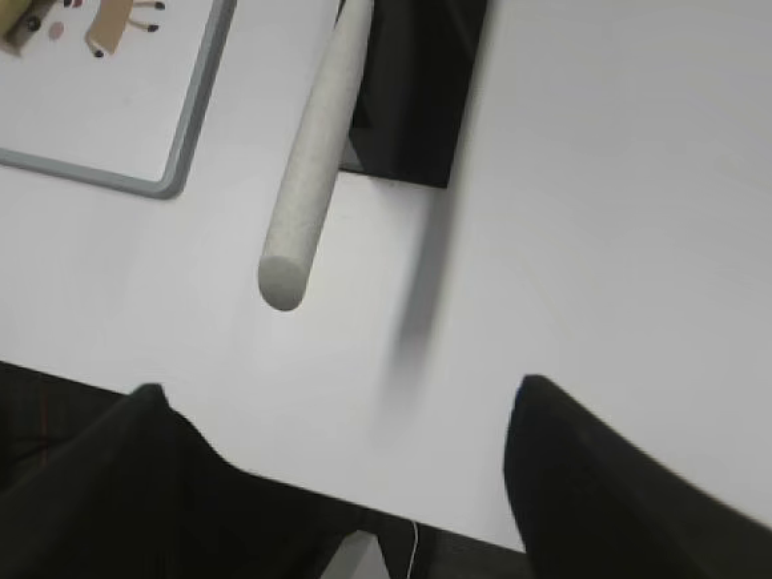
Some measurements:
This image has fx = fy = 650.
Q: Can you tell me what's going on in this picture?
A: A pale cylindrical rod lies over a black object on a white surface, with part of a grey-rimmed item with a cartoon print in one corner and two dark gripper fingers reaching in from the bottom.
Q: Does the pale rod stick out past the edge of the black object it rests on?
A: Yes, its rounded end extends beyond the black object.
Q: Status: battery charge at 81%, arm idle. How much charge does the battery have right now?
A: 81%
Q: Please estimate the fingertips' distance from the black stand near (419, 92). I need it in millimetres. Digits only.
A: 301
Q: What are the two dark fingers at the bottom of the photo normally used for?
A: Gripping and picking up objects
